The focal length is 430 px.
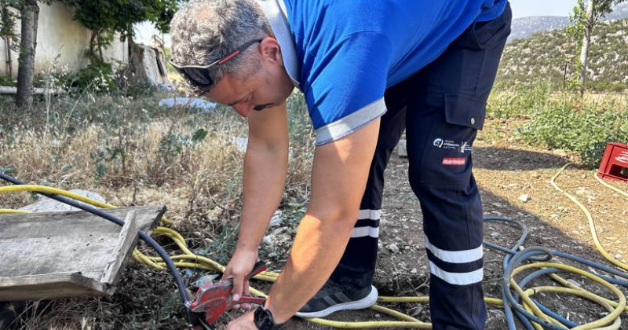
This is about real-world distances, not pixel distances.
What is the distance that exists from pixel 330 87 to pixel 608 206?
3391 mm

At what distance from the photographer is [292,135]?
3898 millimetres

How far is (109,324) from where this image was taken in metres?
1.63

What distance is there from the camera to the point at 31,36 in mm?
5246

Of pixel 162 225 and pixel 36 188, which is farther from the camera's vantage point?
pixel 162 225

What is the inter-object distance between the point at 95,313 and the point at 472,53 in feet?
5.44

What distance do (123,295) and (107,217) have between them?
338mm

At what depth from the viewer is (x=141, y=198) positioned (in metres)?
2.82

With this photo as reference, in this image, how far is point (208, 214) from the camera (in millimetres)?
2619

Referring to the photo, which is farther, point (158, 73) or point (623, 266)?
point (158, 73)

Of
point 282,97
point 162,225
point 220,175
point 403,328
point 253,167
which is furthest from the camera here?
point 220,175

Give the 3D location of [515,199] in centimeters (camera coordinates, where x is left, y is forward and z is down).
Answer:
(-168, 356, 28)

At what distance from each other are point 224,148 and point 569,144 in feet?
12.1

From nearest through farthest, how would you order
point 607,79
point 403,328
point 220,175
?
point 403,328 < point 220,175 < point 607,79

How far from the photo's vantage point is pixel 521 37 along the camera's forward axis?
41312mm

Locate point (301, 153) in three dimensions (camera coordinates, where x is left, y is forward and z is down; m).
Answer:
(0.10, 3.68, -0.10)

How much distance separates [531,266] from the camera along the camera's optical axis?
2.28 m

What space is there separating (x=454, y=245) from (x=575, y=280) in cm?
131

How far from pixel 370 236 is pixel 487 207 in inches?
71.7

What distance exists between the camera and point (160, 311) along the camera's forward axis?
1704 millimetres

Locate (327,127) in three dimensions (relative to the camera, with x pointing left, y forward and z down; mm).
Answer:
(-33, 1040, -91)

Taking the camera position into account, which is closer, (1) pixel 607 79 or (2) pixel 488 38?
(2) pixel 488 38

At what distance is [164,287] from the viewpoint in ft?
6.18
